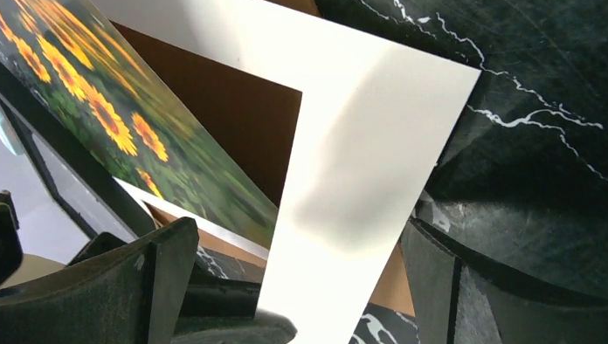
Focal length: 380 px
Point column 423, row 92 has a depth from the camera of 11.4 centimetres.
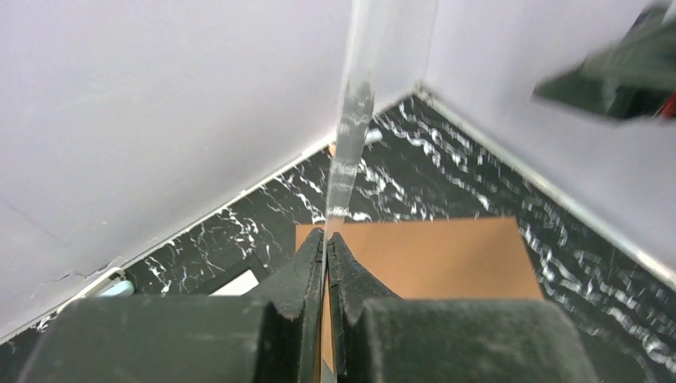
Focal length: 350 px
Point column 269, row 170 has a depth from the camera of 69.4 centimetres.
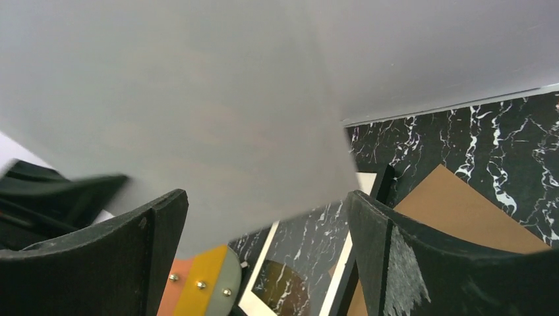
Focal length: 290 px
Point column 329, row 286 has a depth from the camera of 57.7 centimetres.
